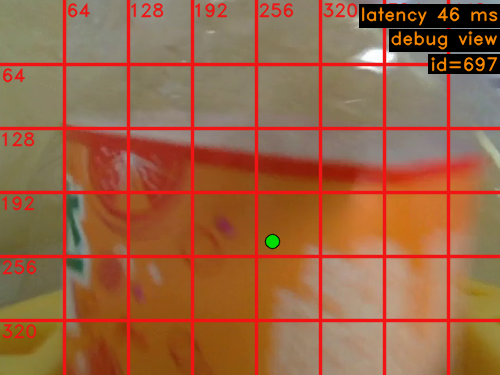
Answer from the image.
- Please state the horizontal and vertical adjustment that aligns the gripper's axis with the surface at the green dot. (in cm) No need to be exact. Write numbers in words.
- left zero centimetres; up four centimetres
